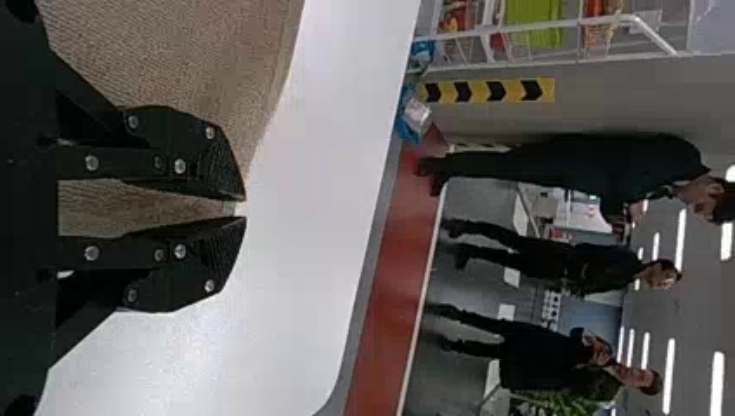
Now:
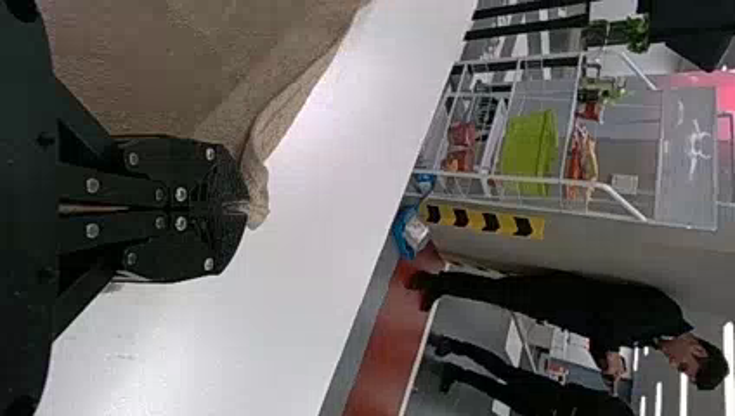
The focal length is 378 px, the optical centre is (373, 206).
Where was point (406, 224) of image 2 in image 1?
[405, 107]
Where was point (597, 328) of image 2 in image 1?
[611, 185]
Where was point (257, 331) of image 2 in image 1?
[264, 187]
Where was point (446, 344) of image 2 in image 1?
[459, 226]
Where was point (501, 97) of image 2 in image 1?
out of view
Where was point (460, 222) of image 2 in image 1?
[462, 97]
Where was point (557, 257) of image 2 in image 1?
[568, 119]
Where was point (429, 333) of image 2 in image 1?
[440, 219]
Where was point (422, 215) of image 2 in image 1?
[421, 96]
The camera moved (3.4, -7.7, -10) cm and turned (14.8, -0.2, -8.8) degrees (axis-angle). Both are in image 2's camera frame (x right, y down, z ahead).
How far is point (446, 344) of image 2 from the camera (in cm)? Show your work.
Match in image 1: (459, 226)
Lens distortion: small
Corrected for the turn = (459, 226) rotated by (-14.8, 0.2, 8.8) degrees = (453, 341)
Disparity in x = 453 - 446 = 7 px, too small to triangulate
Depth by eye ≈ 331.8 cm
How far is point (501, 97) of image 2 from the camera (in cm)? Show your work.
Match in image 1: out of view, so can't triangulate
Depth by eye ≈ 225.3 cm
